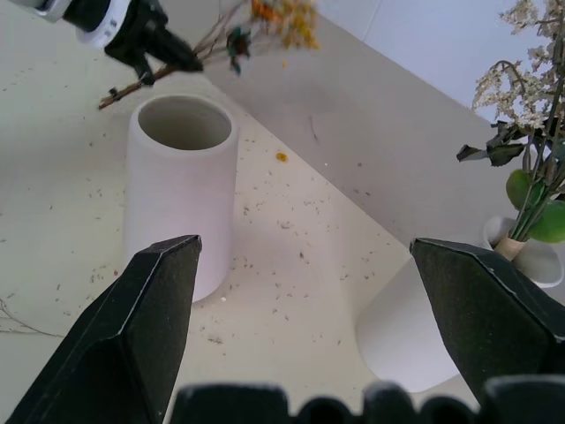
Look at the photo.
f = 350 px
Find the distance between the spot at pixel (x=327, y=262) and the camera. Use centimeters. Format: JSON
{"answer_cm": 32.9}
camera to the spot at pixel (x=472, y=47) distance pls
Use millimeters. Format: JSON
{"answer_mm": 576}
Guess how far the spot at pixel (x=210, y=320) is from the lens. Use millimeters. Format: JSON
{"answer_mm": 261}
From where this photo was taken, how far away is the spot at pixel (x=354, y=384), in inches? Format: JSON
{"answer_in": 10.2}
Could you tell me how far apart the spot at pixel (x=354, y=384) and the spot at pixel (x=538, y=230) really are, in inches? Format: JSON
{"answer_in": 6.4}
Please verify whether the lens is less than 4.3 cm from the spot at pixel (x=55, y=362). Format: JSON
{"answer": false}
